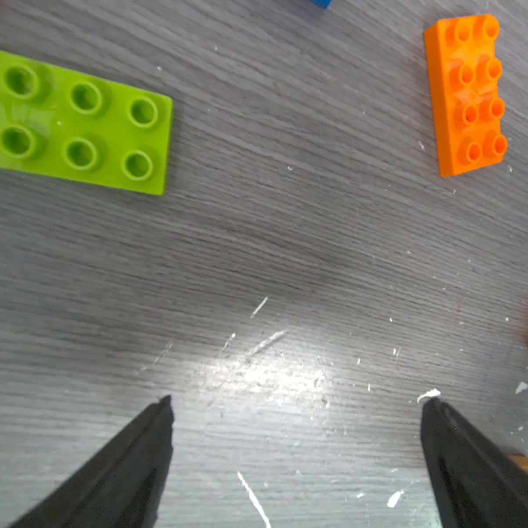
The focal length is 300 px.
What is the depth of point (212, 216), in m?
0.118
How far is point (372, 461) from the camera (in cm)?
15.9
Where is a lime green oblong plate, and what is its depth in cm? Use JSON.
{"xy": [44, 115], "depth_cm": 8.9}
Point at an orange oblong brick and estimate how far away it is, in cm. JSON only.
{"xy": [465, 96], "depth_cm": 13.7}
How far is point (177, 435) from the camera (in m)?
0.125
